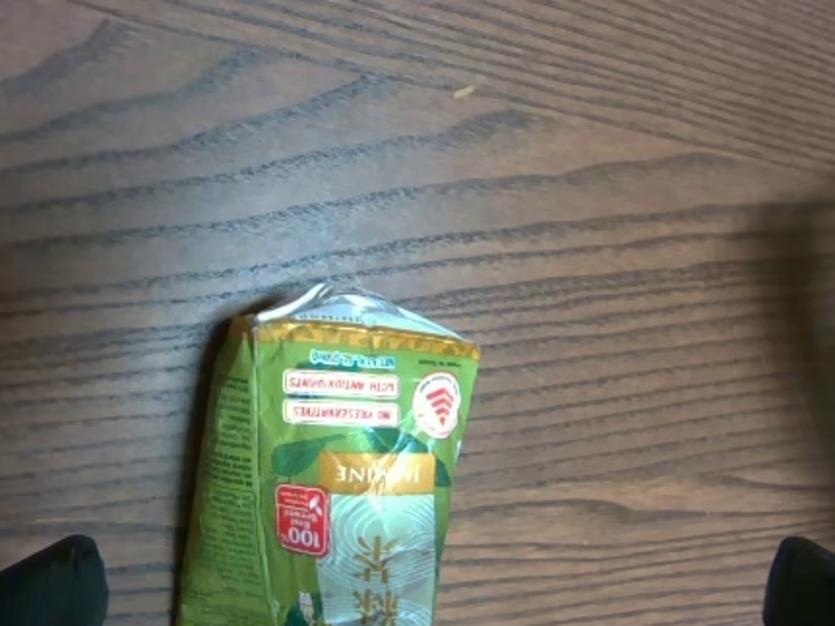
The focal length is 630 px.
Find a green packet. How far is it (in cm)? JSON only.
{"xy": [341, 390], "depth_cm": 13.1}
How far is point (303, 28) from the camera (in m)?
0.17
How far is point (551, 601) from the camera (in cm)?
21.2
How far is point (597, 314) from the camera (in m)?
0.21
